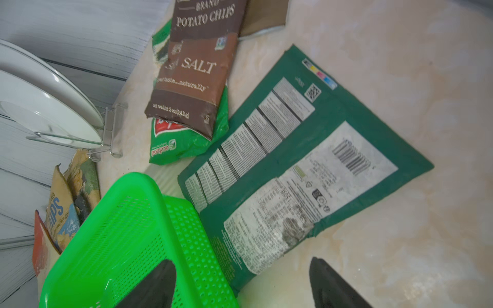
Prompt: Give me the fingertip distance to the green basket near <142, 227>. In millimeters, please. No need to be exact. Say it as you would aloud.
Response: two hundred fifty-nine millimetres

